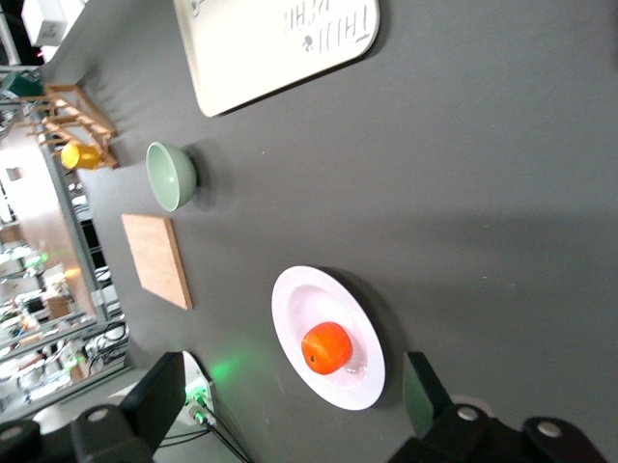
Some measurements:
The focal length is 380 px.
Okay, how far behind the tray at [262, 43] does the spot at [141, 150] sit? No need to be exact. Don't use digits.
Three hundred eighty-five millimetres

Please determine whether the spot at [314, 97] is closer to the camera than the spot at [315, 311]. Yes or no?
Yes

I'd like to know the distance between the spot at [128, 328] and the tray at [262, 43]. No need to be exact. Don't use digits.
One thousand three hundred fifty-six millimetres

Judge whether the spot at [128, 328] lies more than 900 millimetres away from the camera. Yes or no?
Yes

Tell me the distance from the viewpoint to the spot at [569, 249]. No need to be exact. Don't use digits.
Three hundred five millimetres

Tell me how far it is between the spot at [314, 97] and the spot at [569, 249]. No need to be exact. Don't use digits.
Three hundred sixteen millimetres

